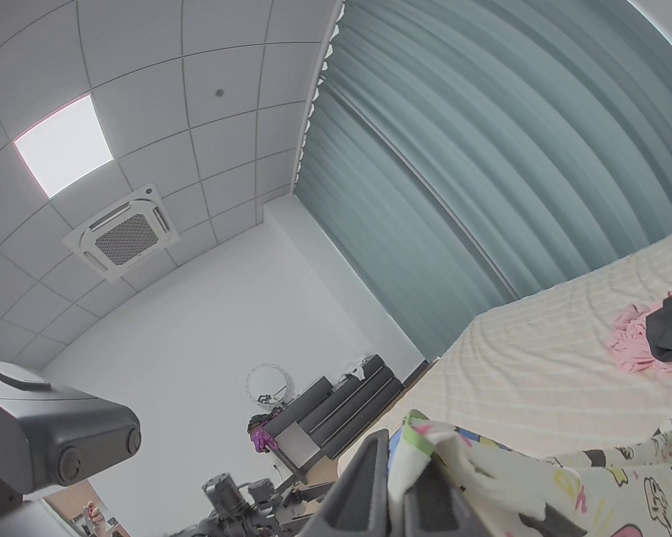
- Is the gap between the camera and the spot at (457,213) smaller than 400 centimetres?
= Yes.
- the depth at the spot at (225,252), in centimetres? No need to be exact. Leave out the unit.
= 339
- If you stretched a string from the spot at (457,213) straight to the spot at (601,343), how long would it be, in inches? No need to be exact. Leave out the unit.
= 54
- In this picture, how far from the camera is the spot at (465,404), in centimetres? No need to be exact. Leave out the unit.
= 84
